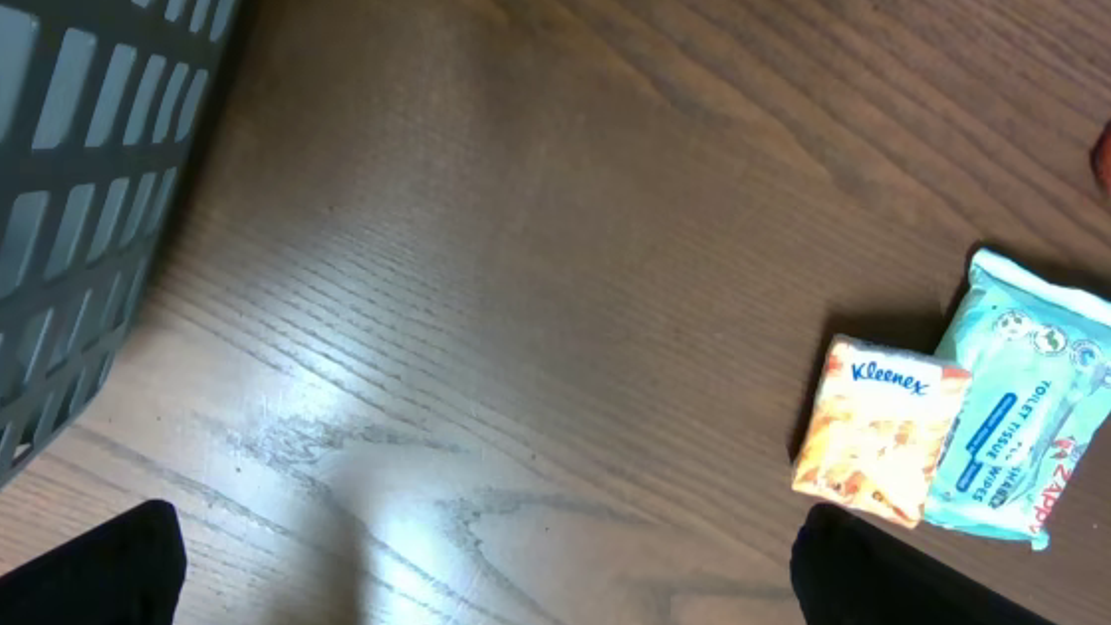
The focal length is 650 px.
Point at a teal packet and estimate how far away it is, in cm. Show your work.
Pixel: (1028, 338)
Edges: (966, 530), (1061, 288)
Size in pixels = √((1061 - 966)² + (530 - 288)²) = 260 px
Physical size ≈ 11.8 cm
Distance from the camera = focal length × physical size / size in pixels = 650 × 11.8 / 260 = 29.5 cm
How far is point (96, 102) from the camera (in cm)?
15.0
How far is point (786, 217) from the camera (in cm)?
29.1
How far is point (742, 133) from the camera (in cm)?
28.2
